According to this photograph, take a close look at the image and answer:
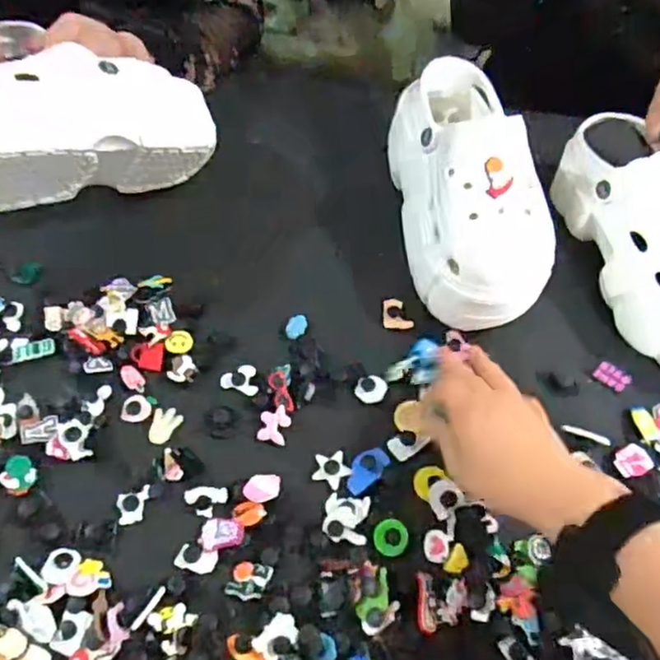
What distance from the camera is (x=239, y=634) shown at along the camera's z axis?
40.2cm

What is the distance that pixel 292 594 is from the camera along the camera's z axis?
0.413 meters

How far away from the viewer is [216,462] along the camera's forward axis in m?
0.462

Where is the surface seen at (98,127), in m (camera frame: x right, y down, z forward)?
(-0.180, -0.158, 0.495)

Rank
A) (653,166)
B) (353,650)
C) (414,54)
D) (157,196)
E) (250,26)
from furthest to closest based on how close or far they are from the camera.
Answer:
(414,54) → (250,26) → (157,196) → (653,166) → (353,650)

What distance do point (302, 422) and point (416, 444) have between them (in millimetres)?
87

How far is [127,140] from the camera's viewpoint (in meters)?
0.502

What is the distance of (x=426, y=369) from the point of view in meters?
0.497

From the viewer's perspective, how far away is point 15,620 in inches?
15.92

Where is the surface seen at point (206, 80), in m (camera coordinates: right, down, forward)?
(-0.131, -0.266, 0.678)

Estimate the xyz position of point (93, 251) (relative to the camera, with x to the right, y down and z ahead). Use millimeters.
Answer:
(-208, -69, 560)

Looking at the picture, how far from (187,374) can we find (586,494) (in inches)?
11.87

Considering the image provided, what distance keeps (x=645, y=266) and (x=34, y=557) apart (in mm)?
494

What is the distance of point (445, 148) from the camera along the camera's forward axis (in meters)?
0.522

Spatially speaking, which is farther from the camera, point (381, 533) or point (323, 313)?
point (323, 313)

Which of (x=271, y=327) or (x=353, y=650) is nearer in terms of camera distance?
(x=353, y=650)

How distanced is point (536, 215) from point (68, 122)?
1.205 feet

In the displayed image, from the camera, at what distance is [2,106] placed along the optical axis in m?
0.460

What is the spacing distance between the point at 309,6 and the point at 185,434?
76.4 centimetres

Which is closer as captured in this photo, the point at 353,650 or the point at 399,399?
the point at 353,650

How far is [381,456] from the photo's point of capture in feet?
1.518

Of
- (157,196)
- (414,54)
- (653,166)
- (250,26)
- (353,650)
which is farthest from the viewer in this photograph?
(414,54)

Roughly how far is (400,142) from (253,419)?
29.1 cm
